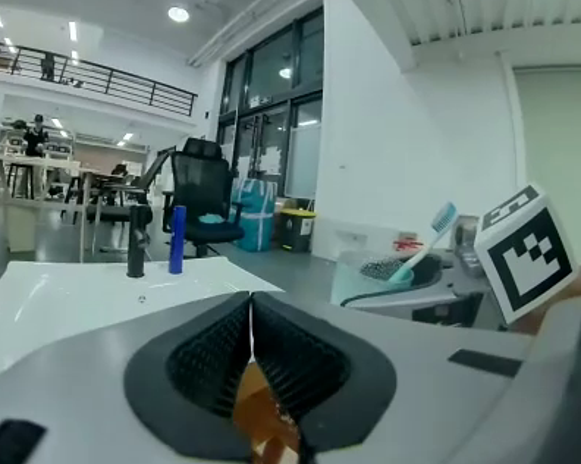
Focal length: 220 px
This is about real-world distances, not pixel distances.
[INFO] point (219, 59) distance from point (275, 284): 5.87 meters
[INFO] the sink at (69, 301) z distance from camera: 0.28 meters
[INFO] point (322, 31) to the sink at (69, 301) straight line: 4.83 meters
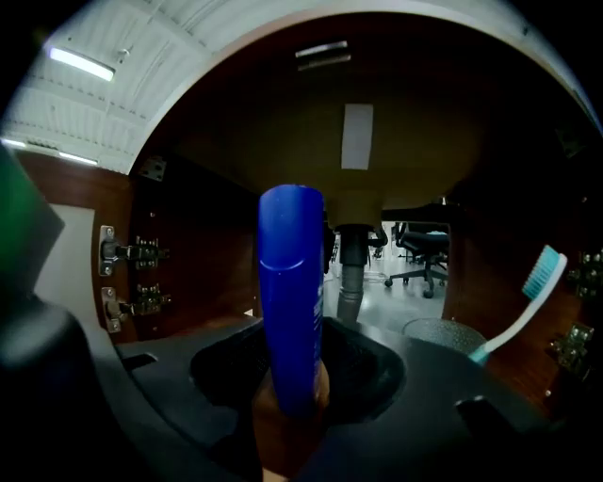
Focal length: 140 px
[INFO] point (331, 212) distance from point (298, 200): 0.12 meters
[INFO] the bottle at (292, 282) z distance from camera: 0.07 meters
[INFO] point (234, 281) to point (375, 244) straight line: 1.37 meters
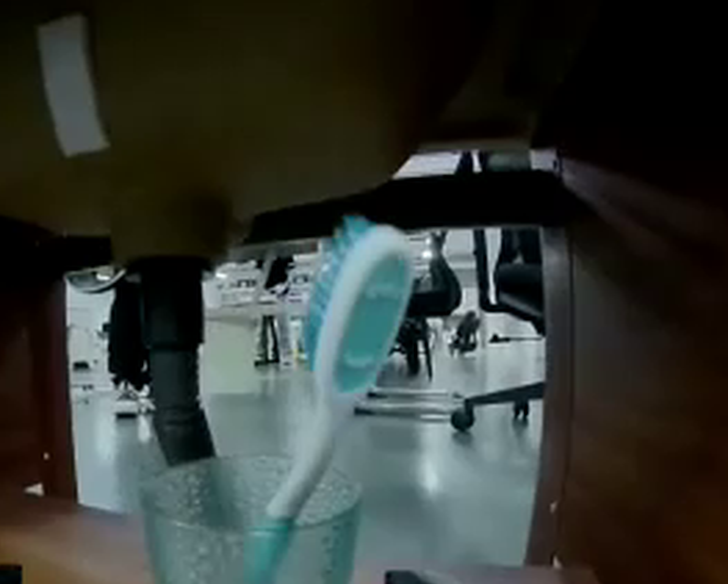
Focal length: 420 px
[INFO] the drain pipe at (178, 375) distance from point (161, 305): 0.04 meters
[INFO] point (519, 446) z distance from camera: 1.07 meters
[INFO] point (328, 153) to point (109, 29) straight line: 0.12 meters
